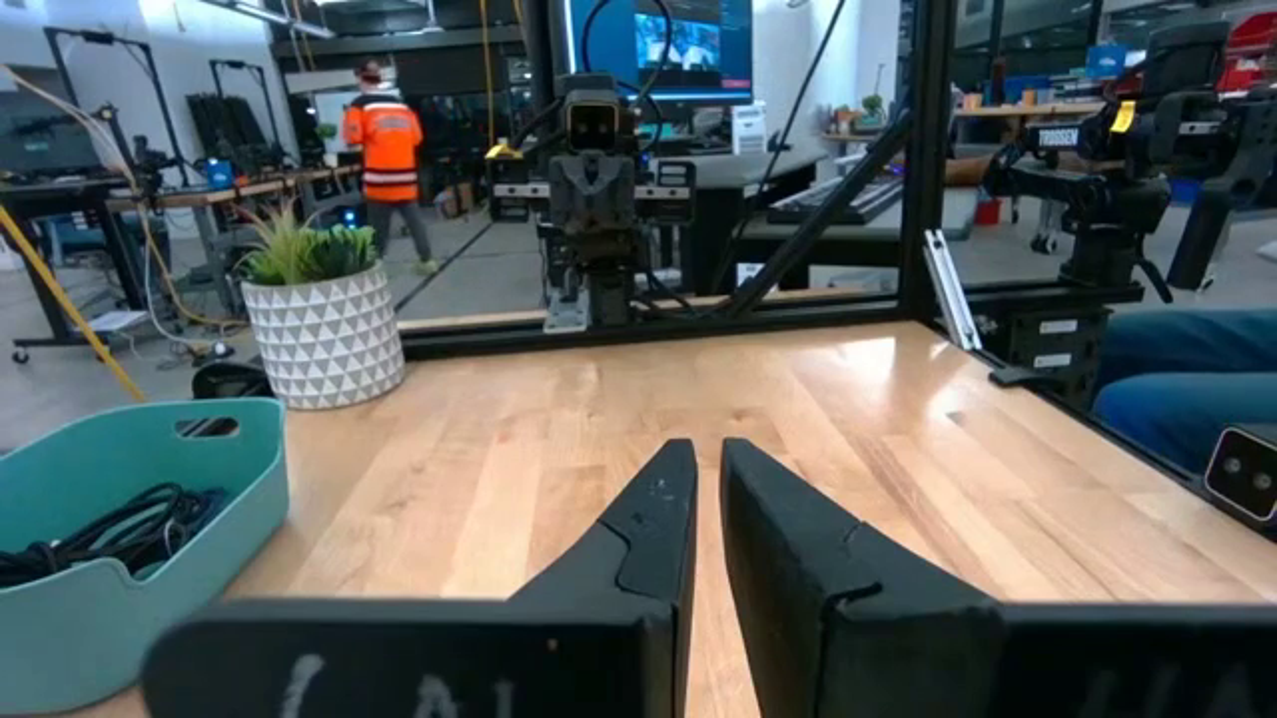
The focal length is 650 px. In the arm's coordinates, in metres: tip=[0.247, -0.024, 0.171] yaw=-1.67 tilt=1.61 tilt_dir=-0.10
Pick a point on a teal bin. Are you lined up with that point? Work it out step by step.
Teal bin: at (86, 617)
Spot straight below the gripper: below the image
Offset right in the image ≈ -0.266 m
Offset up in the image ≈ 0.133 m
Image right, in the arm's axes = (cos(yaw), sin(yaw)) = (cos(-1.67), sin(-1.67)) = (-0.099, -0.995)
Image up, in the arm's axes = (-sin(yaw), cos(yaw)) = (0.995, -0.099)
Move = offset right × image right + offset up × image up = -0.266 × (-0.099, -0.995) + 0.133 × (0.995, -0.099) = (0.159, 0.252) m
New position = tip + move = (0.247, -0.024) + (0.159, 0.252) = (0.406, 0.228) m
Distance to move = √(0.159² + 0.252²) = 0.298 m
Lined up (within 0.02 m)? 0.298 ≥ 0.02, so no
